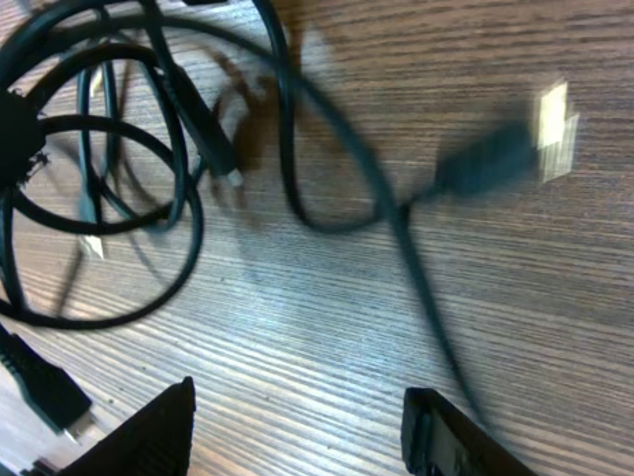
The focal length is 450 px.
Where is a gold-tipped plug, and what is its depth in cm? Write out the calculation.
Location: (558, 118)
Opposite edges: (556, 82), (556, 177)
Apparent span = 177 - 82 = 95 px
Physical span ≈ 2.7 cm
Depth = focal length · physical span / apparent span = 450 · 2.7 / 95 = 12.8 cm
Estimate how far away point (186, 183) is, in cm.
20.3
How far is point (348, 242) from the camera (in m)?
0.179
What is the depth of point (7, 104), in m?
0.123
